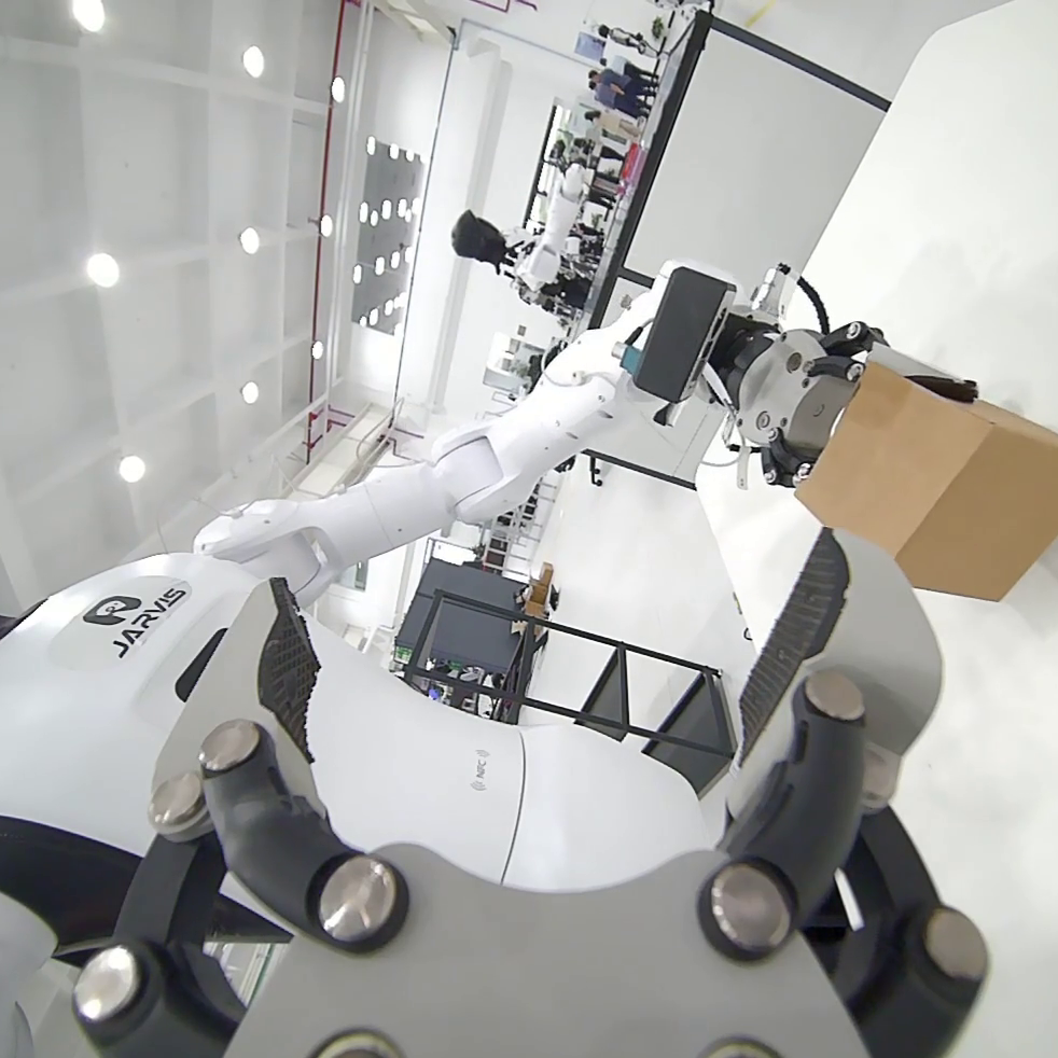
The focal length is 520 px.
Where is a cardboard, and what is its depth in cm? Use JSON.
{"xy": [966, 491], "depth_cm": 21.2}
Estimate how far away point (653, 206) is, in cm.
84.5
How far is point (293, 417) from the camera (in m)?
6.017
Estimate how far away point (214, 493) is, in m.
5.135
